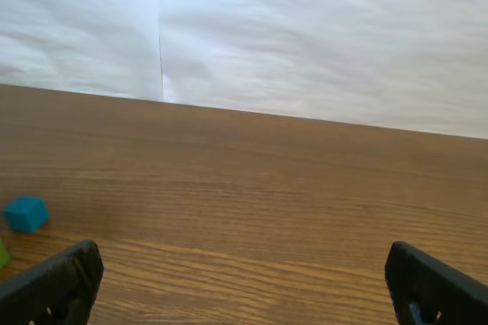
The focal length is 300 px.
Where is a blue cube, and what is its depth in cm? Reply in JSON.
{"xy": [26, 214], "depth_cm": 30.6}
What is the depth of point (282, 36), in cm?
55.0
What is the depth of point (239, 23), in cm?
54.5
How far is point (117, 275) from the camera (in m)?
0.279
